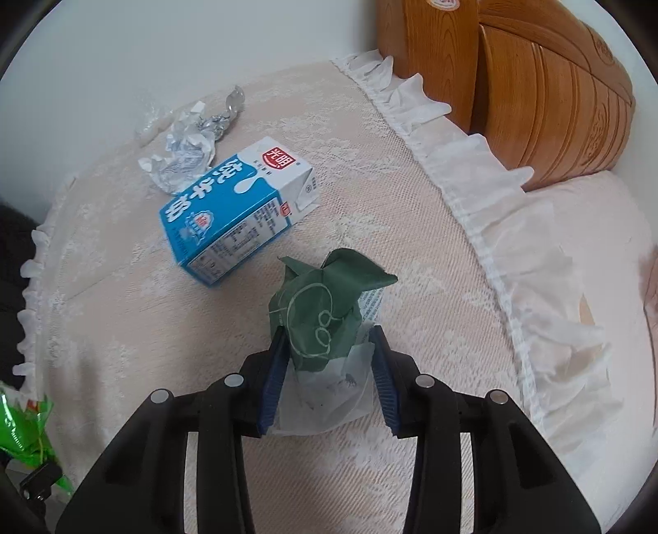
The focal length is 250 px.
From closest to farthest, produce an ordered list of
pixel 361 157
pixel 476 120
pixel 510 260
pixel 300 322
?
1. pixel 300 322
2. pixel 510 260
3. pixel 361 157
4. pixel 476 120

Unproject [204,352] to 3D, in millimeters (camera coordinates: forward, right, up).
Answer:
(153, -85, -56)

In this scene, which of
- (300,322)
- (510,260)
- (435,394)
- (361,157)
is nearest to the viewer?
(435,394)

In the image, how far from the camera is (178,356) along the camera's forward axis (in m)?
0.153

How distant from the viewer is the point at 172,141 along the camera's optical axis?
0.672 ft

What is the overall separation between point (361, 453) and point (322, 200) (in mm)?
179

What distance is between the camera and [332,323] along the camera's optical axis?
0.341 feet

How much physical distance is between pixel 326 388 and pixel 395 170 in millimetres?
177

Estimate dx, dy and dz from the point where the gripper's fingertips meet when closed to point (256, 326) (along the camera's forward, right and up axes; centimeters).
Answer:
(2.8, -4.8, 0.0)

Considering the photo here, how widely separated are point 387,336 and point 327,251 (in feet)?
0.230

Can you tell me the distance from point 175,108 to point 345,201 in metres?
0.370

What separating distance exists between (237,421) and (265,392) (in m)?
0.015

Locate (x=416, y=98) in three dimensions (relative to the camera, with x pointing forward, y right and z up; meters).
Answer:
(0.238, 0.105, 0.205)

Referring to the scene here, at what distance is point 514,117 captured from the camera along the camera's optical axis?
30.1 cm

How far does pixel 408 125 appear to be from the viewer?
0.221m

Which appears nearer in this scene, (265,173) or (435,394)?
(435,394)

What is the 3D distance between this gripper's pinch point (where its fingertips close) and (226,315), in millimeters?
79

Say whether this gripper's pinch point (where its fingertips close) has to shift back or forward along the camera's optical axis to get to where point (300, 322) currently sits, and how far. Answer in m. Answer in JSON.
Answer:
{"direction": "back", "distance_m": 0.021}

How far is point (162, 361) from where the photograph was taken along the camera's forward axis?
152 mm

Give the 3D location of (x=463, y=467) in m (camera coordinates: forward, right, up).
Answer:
(0.104, 0.083, -0.122)

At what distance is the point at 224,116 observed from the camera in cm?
26.5

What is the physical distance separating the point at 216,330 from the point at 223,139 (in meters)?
0.217

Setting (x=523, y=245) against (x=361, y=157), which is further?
(x=361, y=157)

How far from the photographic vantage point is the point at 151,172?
0.195m

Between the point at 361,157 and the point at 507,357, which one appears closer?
the point at 507,357

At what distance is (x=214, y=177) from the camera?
0.529ft

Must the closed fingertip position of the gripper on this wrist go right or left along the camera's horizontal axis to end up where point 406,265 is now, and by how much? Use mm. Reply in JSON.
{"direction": "right", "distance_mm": 51}
